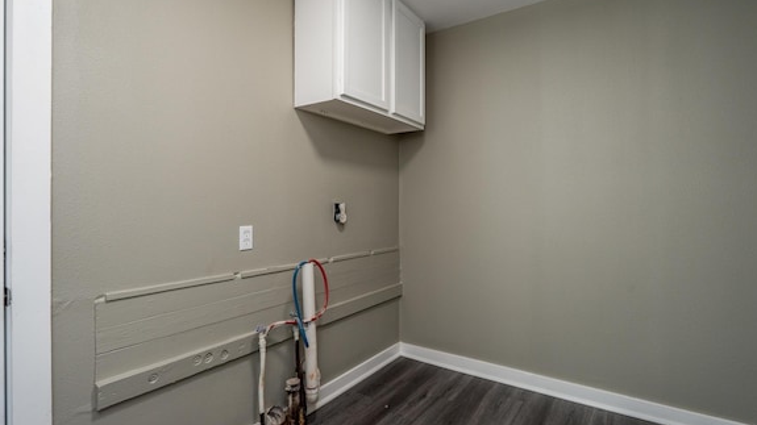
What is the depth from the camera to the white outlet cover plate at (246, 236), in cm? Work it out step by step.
Edges: (245, 225), (245, 250)
Real size parallel to the image plane ≈ 13.0 cm
Size in pixels = 250 - 225 = 25 px
Focal length ≈ 360 px
Distance = focal length * real size / size in pixels = 360 * 13.0 / 25 = 187.2 cm
